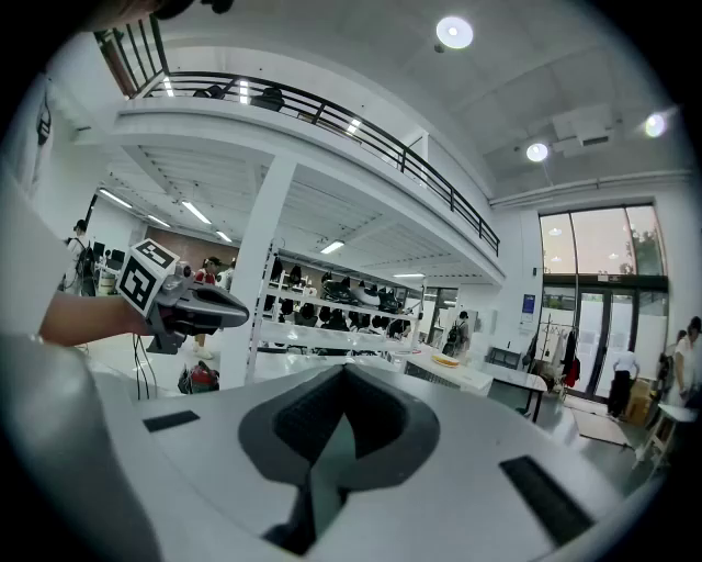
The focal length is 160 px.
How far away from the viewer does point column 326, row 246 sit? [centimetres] approximately 374 cm
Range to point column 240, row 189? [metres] approximately 2.21 m
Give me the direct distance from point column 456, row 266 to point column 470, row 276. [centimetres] approximately 93 cm
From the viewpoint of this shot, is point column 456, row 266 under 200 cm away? no
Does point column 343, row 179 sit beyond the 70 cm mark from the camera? yes
